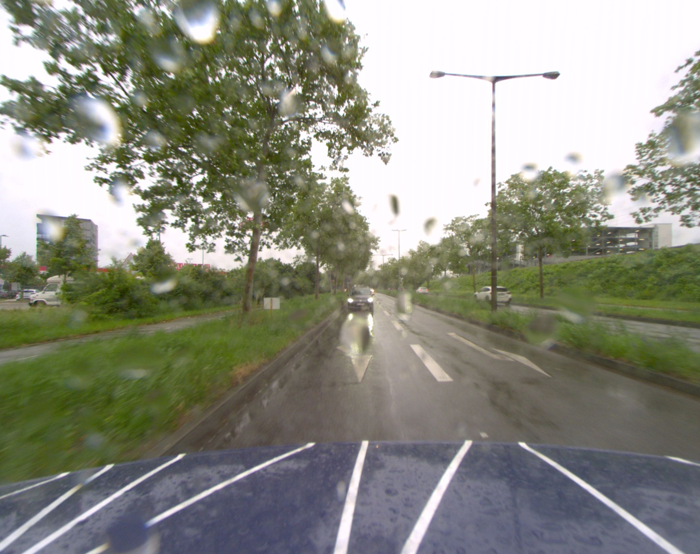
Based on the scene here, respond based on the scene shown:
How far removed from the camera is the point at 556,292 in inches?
1514

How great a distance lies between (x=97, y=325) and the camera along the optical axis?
12.8m

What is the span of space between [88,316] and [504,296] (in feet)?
80.3

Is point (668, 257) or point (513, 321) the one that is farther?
point (668, 257)

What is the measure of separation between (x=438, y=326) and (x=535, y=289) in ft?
141

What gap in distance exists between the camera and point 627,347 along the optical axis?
5.89m

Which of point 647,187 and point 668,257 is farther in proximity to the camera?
point 668,257

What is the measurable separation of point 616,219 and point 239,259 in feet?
83.2

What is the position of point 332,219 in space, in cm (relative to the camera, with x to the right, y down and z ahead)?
(-113, -407, 2208)

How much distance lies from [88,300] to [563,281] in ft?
164

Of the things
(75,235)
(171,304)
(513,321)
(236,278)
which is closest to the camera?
(513,321)

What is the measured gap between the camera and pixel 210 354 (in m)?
5.84

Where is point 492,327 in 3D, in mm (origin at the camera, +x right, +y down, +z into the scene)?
(4940, 1729, 10237)

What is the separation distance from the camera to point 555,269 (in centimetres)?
4752

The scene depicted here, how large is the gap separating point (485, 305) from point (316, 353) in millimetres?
10391

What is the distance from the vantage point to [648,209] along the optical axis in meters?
13.9

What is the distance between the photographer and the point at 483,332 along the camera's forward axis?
10.3m

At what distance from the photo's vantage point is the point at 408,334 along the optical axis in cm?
1030

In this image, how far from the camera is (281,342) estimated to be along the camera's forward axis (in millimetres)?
7875

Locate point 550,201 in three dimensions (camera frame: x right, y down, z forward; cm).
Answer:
(1452, -538, 2145)

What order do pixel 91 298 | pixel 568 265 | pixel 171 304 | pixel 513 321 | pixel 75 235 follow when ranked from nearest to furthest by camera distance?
pixel 513 321, pixel 91 298, pixel 171 304, pixel 75 235, pixel 568 265

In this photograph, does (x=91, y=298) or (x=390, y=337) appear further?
(x=91, y=298)

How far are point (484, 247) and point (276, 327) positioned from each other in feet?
119
